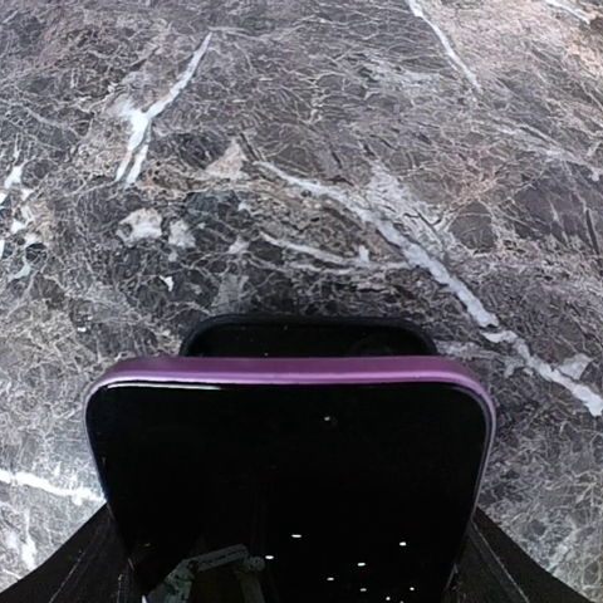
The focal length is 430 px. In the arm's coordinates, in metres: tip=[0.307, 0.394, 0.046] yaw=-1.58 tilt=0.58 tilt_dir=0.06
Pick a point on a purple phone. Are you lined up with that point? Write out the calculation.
Purple phone: pixel (285, 478)
Where the gripper would land: (288, 521)
Gap right in the image ≈ 0.001 m
Gap up in the image ≈ 0.019 m
Image right, in the arm's axes = (cos(yaw), sin(yaw)) = (cos(-1.58), sin(-1.58)) = (-0.009, -1.000)
Image up, in the arm's axes = (-sin(yaw), cos(yaw)) = (1.000, -0.009)
Move = gap right × image right + gap up × image up = 0.001 × (-0.009, -1.000) + 0.019 × (1.000, -0.009) = (0.019, -0.001) m
New position = tip + move = (0.307, 0.394) + (0.019, -0.001) = (0.326, 0.393) m
Distance to move = √(0.019² + (-0.001)²) = 0.019 m
Lined up (within 0.02 m)? 0.019 < 0.02, so yes
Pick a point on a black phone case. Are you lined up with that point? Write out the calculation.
Black phone case: pixel (304, 333)
Where the gripper would land: (288, 521)
Gap right in the image ≈ 0.004 m
Gap up in the image ≈ 0.047 m
Image right, in the arm's axes = (cos(yaw), sin(yaw)) = (cos(-1.58), sin(-1.58)) = (-0.009, -1.000)
Image up, in the arm's axes = (-sin(yaw), cos(yaw)) = (1.000, -0.009)
Move = gap right × image right + gap up × image up = 0.004 × (-0.009, -1.000) + 0.047 × (1.000, -0.009) = (0.047, -0.004) m
New position = tip + move = (0.307, 0.394) + (0.047, -0.004) = (0.354, 0.390) m
Distance to move = √(0.047² + (-0.004)²) = 0.047 m
Lined up (within 0.02 m)? 0.047 ≥ 0.02, so no
